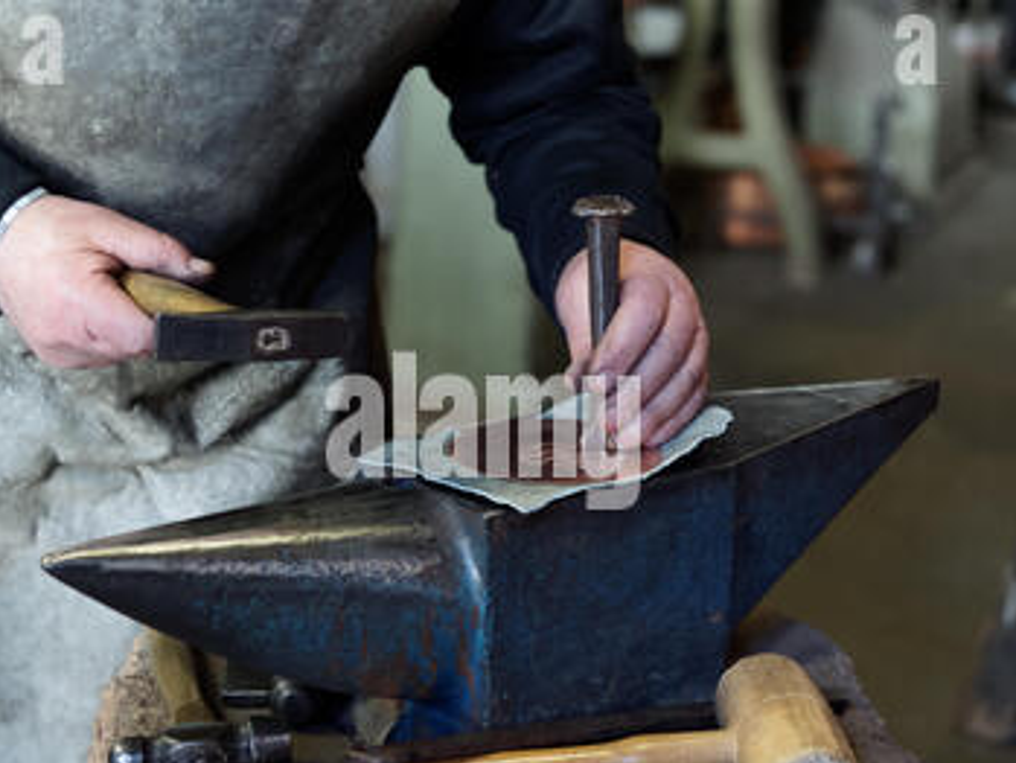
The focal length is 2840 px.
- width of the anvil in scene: 12 cm.
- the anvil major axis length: 48 cm.
